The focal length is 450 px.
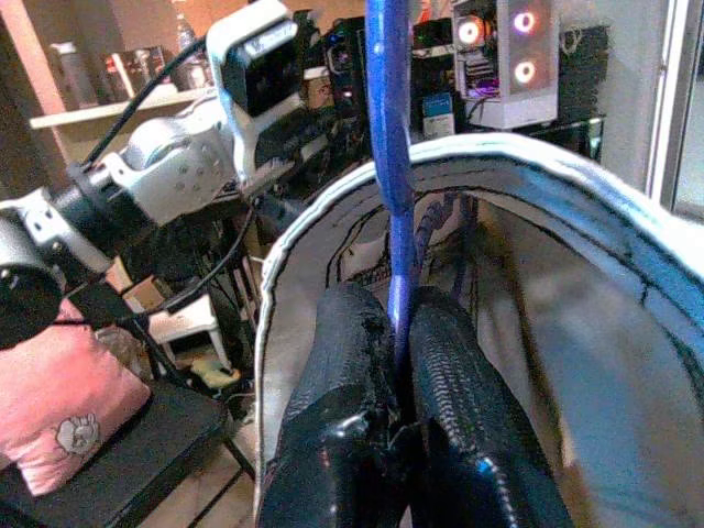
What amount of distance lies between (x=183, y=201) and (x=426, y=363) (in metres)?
0.28

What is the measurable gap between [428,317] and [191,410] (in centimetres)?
97.7

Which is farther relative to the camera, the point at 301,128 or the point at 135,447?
the point at 135,447

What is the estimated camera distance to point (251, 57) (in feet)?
0.79

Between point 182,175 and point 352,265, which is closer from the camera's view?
point 352,265

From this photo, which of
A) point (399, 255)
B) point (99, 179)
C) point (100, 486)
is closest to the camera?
point (399, 255)

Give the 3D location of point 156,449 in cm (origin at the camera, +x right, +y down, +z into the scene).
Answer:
(-39.2, 38.3, 87.2)

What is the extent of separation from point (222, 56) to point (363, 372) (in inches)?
9.12

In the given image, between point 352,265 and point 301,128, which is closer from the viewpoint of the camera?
point 352,265

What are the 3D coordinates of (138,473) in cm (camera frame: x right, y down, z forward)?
(-41.4, 41.6, 84.2)

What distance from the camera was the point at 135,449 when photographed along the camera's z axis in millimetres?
880

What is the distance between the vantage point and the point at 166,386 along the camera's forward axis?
100.1cm

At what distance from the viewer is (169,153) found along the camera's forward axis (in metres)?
0.29

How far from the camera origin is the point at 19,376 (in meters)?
0.83

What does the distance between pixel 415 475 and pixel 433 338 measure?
0.02 m

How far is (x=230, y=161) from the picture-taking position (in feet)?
1.01

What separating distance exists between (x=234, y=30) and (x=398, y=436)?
242 millimetres

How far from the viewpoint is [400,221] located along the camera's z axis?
0.08 metres

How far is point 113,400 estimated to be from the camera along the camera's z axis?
913 mm

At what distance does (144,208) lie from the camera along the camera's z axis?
295 millimetres

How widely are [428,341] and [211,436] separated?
0.93 metres

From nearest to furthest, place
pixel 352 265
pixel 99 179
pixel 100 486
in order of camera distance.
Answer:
pixel 352 265
pixel 99 179
pixel 100 486

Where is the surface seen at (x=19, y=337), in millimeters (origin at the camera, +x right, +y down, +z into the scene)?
(-214, 51, 280)
